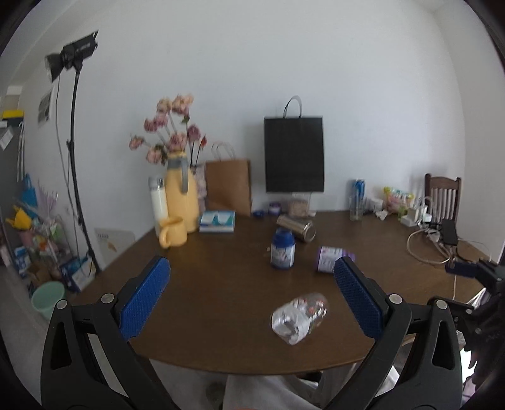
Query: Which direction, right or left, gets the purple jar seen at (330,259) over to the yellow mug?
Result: left
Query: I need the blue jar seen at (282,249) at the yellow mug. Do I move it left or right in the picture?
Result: left
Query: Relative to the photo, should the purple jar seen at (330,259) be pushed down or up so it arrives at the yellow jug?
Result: up
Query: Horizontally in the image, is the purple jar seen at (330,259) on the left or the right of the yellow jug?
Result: right
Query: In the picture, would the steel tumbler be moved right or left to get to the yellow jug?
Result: left
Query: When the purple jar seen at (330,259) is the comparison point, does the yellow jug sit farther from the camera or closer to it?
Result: farther
